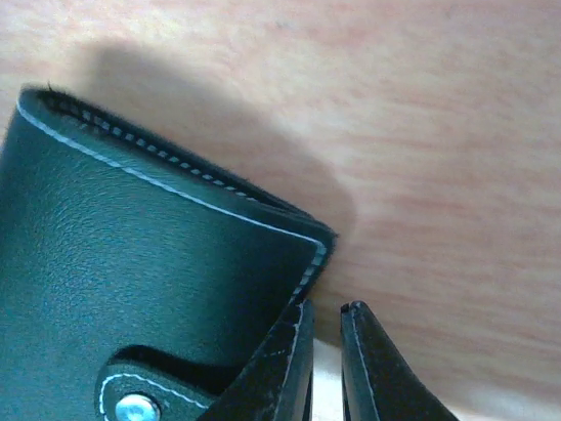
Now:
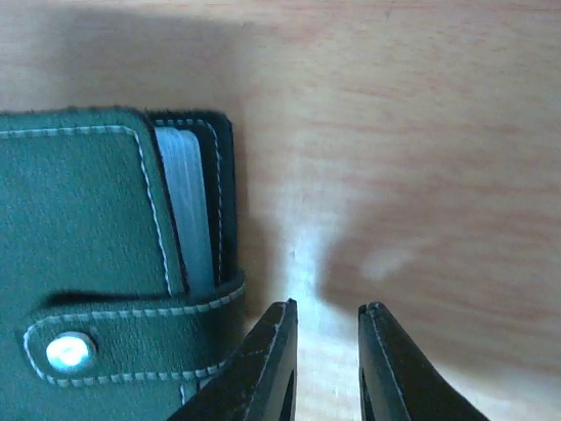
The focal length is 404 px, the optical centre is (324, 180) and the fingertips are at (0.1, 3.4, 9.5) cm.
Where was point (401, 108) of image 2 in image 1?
[462, 121]
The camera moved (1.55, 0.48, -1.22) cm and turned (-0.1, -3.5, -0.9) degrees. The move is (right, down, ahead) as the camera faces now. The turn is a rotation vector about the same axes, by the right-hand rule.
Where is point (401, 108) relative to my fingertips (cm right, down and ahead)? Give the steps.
Match in image 1: (462, 121)
Lens distortion: small
Without the rotation = (462, 121) rotated by (0.1, 3.5, 0.9) degrees = (491, 121)
Disparity in x = 491 - 401 = 90 px
Pixels from centre = 491 - 324 = 167 px
Depth = (focal length * move right - pixels from centre * move ahead) / disparity = (404 * 1.55 - 167 * (-1.22)) / 90 = (626.2 - (-203.74)) / 90 = 829.94 / 90 = 9.2 cm
Right of the camera = (x - centre x) * depth / focal length = (401 - 324) * 9.2 / 404 = 1.8 cm
Down from the camera = (y - centre y) * depth / focal length = (108 - 180) * 9.2 / 404 = -1.6 cm
From the fingertips = (right, down, depth) - fingertips = (1.8, -1.6, 9.2) - (0.1, 3.4, 9.5) = (1.7, -5.0, -0.3) cm
If I closed now, would that point be between the fingertips? no
